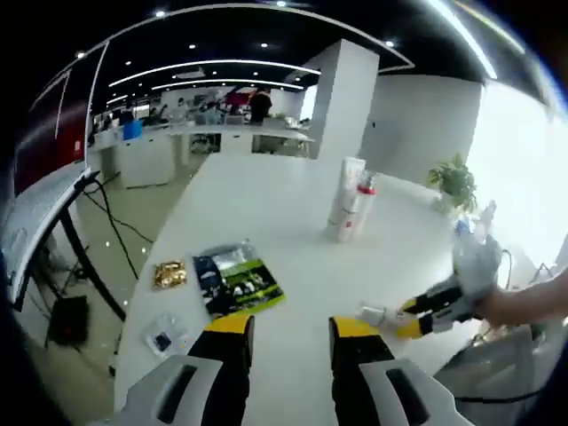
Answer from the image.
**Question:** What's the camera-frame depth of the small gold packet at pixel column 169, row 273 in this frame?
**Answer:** roughly 10.3 inches

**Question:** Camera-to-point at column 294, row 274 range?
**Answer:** roughly 12.7 inches

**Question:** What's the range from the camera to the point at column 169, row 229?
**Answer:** roughly 14.0 inches

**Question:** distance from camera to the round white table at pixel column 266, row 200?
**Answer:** roughly 21.1 inches

